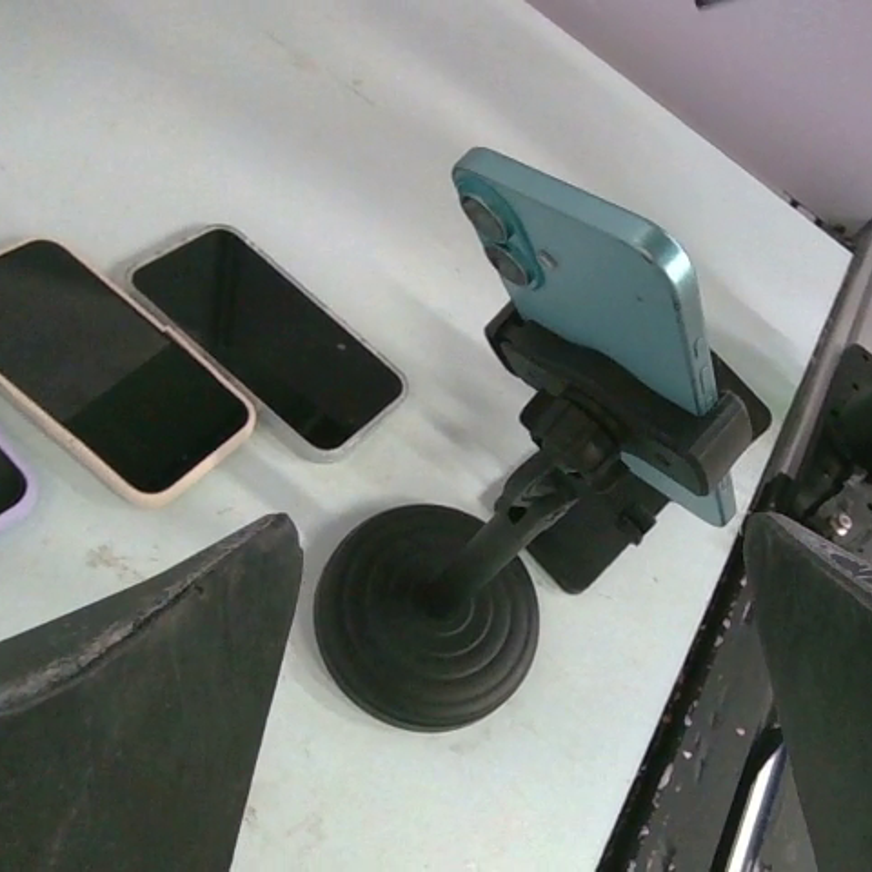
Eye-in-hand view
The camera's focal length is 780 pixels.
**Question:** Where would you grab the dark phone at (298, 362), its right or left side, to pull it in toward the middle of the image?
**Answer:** right

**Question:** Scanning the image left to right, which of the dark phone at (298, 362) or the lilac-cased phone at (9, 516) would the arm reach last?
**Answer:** the dark phone

